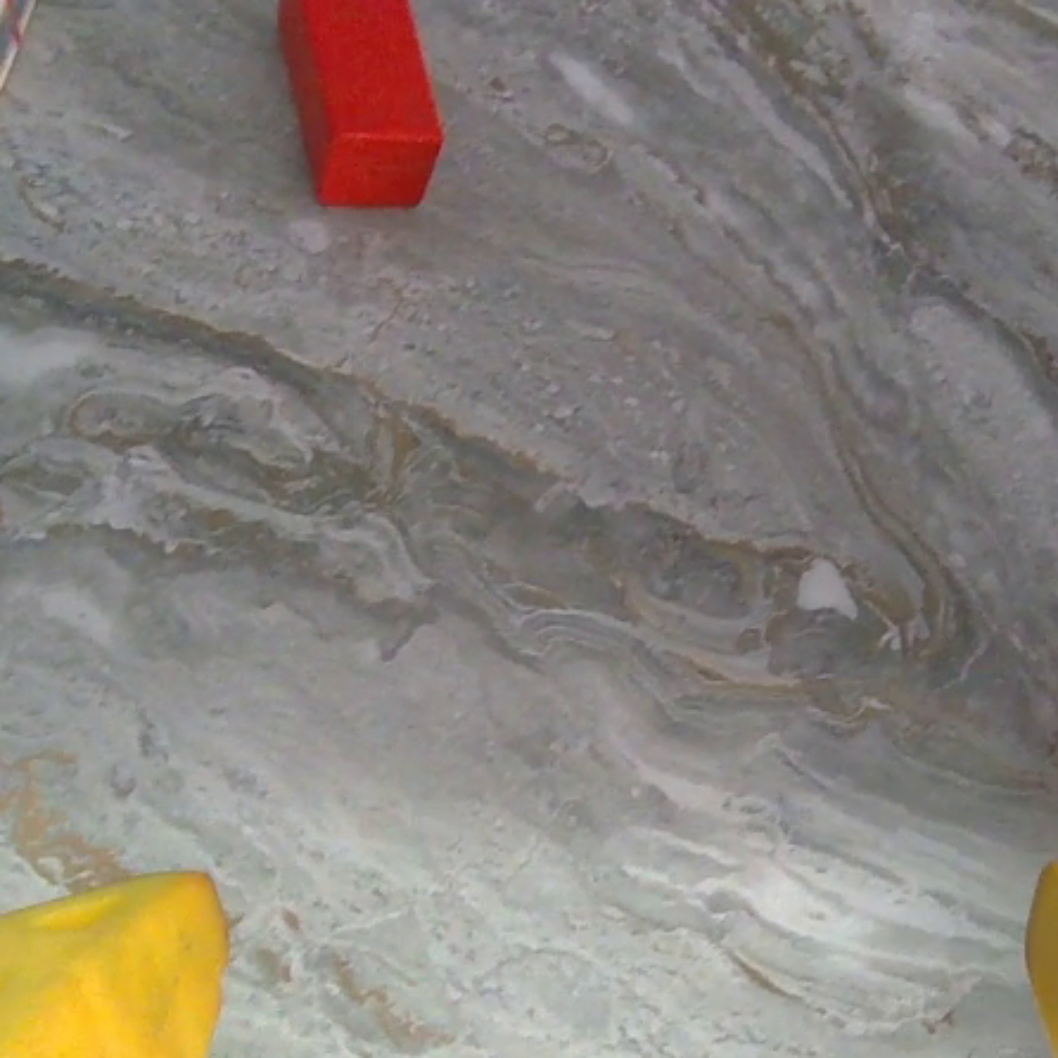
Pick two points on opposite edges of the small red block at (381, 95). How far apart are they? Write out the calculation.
Real size ~ 3.6 cm
Opposite edges: (301, 114), (430, 84)
Apparent size = sqrt((430 - 301)**2 + (114 - 84)**2) = 132 px
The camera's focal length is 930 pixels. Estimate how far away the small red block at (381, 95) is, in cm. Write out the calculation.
Distance = focal length * real size / apparent size = 930 * 3.6 / 132 = 25.4 cm
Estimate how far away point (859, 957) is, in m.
0.258
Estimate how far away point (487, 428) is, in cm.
25.6
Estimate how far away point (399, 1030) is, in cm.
20.7
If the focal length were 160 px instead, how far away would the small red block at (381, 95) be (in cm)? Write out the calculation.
Distance = focal length * real size / apparent size = 160 * 3.6 / 132 = 4.4 cm
